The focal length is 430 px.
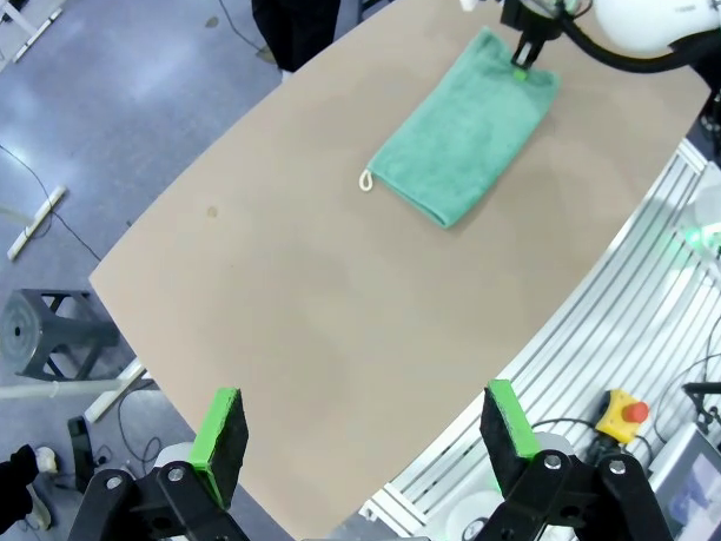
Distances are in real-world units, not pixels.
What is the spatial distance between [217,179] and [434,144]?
364 mm

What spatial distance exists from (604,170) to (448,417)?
482 mm

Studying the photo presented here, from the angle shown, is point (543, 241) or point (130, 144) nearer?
point (543, 241)

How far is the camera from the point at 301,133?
69.1 cm

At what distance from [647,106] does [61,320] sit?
1854mm

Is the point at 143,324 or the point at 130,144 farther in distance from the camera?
the point at 130,144

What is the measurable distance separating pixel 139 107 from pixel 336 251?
1.74 metres

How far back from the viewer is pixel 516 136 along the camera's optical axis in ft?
2.09

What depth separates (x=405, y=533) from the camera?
2.204 ft

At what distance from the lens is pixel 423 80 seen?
0.69 m

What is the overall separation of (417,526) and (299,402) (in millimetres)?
337

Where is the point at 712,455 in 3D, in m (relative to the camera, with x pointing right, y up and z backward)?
(0.697, -0.364, -0.577)

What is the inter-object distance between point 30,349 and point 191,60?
4.922ft

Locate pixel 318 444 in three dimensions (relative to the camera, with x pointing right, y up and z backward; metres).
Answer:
(-0.062, -0.255, -0.590)

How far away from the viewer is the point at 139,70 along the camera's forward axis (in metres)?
1.85

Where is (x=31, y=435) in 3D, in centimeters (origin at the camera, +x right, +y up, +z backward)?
(-162.0, -80.0, -153.4)

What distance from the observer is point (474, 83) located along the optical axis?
651 millimetres

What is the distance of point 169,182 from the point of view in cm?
169.7

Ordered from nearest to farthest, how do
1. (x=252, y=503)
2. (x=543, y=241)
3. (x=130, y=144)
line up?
(x=543, y=241), (x=252, y=503), (x=130, y=144)

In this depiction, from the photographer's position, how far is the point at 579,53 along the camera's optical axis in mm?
682

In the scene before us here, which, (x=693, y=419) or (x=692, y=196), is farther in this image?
(x=692, y=196)

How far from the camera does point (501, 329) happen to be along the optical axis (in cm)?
60.0

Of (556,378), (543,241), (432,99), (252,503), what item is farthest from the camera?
(252,503)
